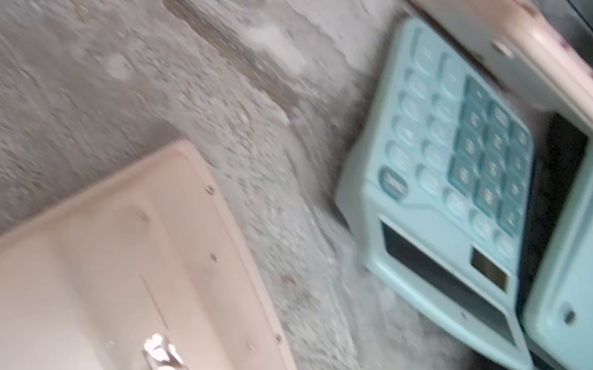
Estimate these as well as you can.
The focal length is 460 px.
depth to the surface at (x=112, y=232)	145 millimetres
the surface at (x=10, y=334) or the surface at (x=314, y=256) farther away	the surface at (x=314, y=256)
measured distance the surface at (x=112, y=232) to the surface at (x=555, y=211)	250 millimetres
